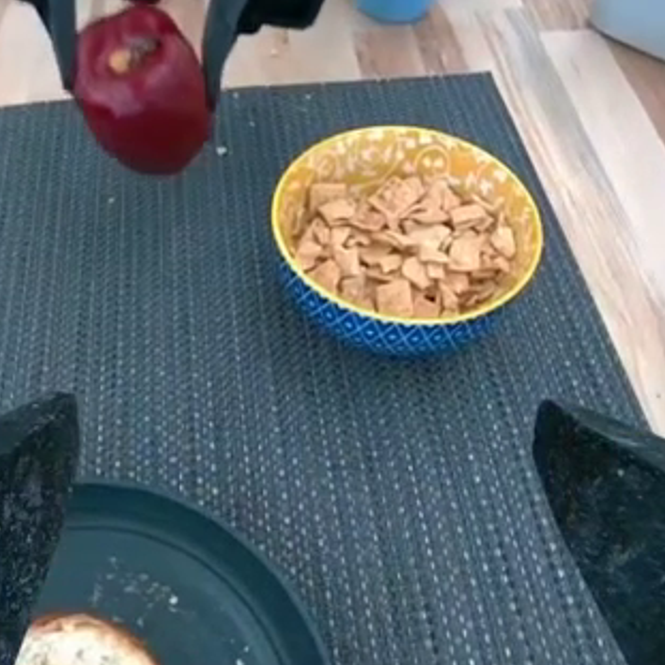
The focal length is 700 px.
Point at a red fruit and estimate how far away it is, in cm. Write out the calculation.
Pixel: (140, 71)
Edges: (108, 17), (178, 171)
Apparent size = √((178 - 108)² + (171 - 17)²) = 169 px
Real size ≈ 7.4 cm
Distance = focal length · real size / apparent size = 700 · 7.4 / 169 = 30.7 cm
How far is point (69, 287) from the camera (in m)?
0.366
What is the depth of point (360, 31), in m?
0.497
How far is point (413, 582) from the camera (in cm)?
27.7
